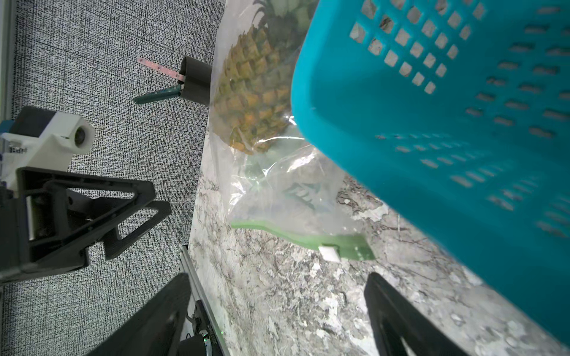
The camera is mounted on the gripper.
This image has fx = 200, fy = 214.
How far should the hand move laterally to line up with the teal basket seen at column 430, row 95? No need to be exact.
right by 96 mm
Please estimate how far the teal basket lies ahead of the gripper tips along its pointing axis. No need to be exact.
71 mm
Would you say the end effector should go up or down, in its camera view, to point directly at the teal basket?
up
